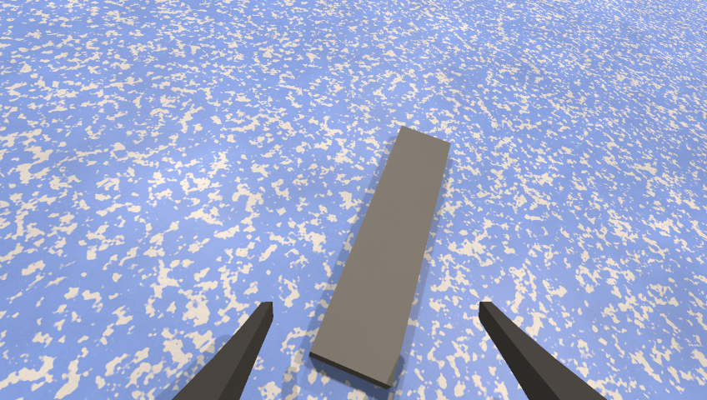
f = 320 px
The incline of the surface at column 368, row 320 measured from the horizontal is 0 deg.
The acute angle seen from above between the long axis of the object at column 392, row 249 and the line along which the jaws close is 71 deg.
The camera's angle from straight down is 37 deg.
